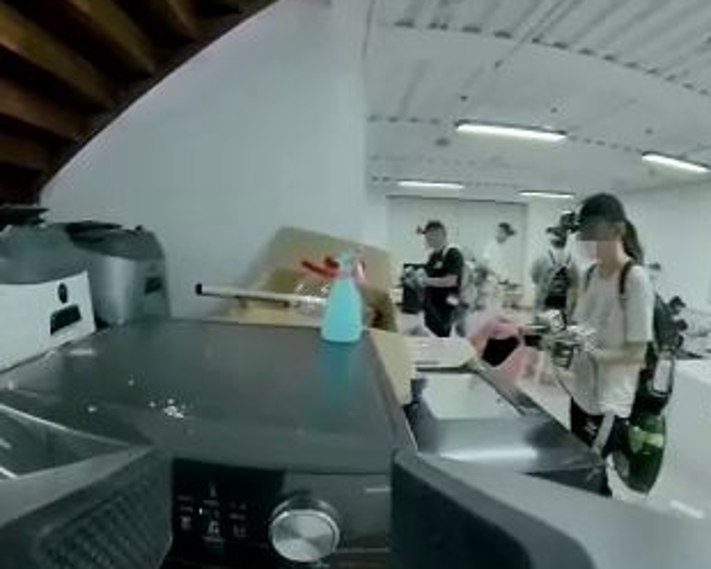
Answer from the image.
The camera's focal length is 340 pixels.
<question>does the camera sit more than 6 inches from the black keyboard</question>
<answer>I can't find the black keyboard in this picture.</answer>
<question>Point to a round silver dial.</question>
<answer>[303, 531]</answer>
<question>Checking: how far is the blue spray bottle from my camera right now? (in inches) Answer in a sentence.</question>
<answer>It's roughly 27.8 inches from the lens.</answer>
